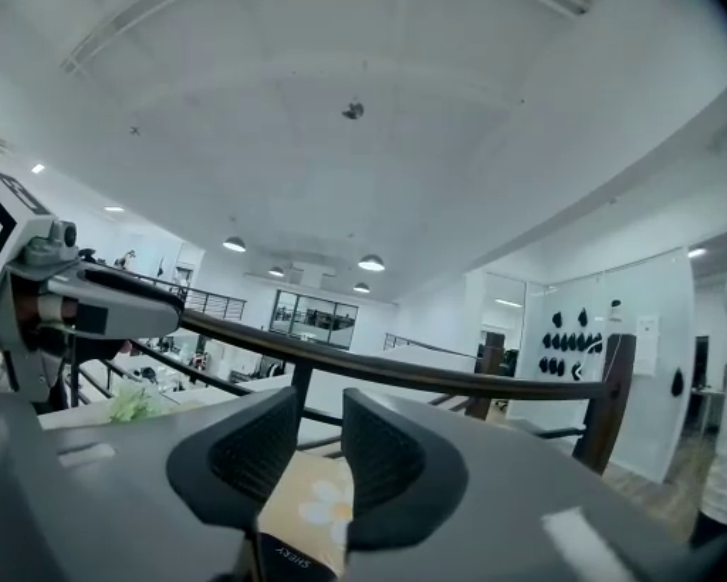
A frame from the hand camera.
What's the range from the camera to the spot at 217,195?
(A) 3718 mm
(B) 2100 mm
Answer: (A)
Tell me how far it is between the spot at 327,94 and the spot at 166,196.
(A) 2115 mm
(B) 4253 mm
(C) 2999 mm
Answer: (B)
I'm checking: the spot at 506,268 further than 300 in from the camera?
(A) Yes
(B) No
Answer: (B)
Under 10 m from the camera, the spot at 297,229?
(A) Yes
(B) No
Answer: (A)
